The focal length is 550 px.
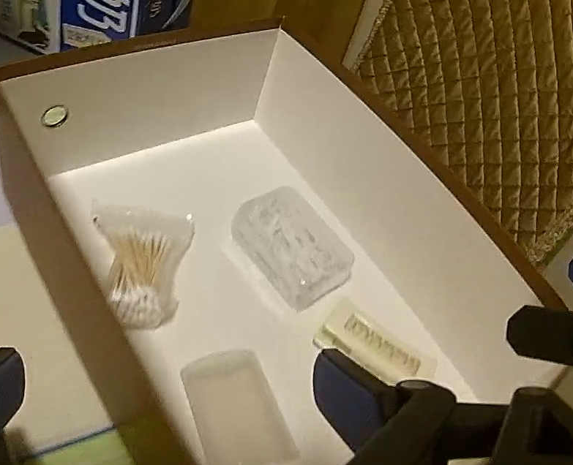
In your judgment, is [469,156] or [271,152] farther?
[469,156]

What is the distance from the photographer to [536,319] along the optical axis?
0.610 feet

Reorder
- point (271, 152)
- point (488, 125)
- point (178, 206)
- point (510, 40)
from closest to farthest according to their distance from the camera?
point (178, 206), point (271, 152), point (510, 40), point (488, 125)

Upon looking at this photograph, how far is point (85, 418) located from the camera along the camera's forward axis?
11.92 inches

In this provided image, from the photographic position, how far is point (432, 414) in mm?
90

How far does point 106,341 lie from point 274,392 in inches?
5.52

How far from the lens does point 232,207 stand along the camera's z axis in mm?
441

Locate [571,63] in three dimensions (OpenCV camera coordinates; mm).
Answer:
(360, -199, 584)

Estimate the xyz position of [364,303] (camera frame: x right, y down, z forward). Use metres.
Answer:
(0.062, 0.055, 0.419)

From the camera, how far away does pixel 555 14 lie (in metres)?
0.584

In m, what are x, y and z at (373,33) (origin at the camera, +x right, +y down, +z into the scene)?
(0.142, -0.298, 0.791)

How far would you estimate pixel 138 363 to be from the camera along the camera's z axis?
21.3 cm

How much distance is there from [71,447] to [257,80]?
33.7cm

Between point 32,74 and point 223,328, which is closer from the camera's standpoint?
point 32,74

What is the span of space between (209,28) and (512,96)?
0.443m

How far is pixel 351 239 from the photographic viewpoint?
45.8 centimetres

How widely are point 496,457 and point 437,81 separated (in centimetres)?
73.3

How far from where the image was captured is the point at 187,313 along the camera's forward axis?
1.206 feet

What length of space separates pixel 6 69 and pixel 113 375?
0.202m

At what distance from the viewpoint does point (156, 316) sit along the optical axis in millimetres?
350

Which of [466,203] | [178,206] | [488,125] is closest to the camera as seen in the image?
[466,203]

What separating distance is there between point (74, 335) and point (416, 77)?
62.4 cm

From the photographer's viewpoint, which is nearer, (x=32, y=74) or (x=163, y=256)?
(x=32, y=74)
